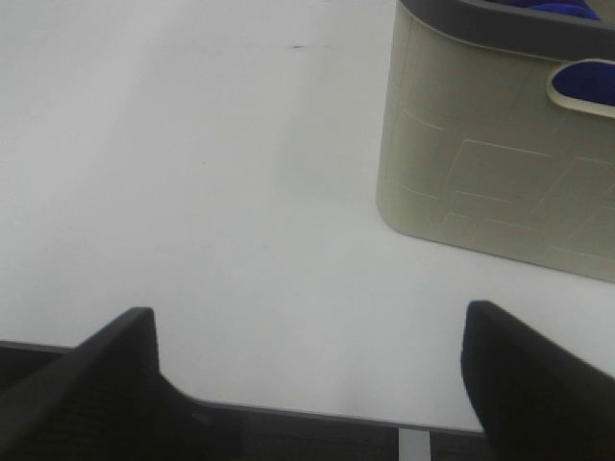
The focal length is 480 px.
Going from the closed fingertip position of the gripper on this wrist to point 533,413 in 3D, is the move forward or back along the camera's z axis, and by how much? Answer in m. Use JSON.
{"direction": "back", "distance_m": 0.031}

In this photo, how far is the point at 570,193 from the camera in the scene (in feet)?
0.93

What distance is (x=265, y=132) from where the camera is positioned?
17.10 inches

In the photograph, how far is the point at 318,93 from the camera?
1.514 feet

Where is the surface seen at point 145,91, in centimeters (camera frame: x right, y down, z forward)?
(-15.3, -11.6, 45.8)

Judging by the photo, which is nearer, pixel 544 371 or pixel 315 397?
pixel 544 371

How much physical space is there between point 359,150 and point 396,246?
99 mm

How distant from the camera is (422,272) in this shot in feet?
1.18

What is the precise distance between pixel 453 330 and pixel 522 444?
0.828 feet

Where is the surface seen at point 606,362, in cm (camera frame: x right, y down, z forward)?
(20.1, 10.0, 32.7)

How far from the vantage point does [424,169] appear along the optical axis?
0.30 metres

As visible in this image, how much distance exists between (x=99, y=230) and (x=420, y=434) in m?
0.27

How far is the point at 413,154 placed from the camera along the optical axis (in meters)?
0.30

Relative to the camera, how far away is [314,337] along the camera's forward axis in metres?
0.33

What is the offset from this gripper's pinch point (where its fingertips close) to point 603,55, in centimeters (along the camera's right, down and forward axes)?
(12.2, -9.7, 8.0)

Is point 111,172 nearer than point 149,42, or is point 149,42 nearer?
point 111,172

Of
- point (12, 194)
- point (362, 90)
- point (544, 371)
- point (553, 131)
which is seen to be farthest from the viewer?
point (362, 90)

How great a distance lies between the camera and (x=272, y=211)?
388 millimetres

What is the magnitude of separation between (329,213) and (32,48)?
34.8cm

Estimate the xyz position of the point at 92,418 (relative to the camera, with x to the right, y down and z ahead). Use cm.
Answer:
(-3.8, 3.6, 8.6)

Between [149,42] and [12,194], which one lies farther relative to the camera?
[149,42]

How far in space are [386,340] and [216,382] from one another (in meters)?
0.12

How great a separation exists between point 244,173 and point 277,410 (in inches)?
7.55

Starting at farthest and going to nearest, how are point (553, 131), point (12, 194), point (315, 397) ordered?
1. point (12, 194)
2. point (315, 397)
3. point (553, 131)

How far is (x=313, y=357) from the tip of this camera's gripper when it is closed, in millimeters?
215

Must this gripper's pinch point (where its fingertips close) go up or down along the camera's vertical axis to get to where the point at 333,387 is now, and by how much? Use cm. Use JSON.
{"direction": "down", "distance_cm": 8.2}

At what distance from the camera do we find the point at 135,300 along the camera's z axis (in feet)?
1.13
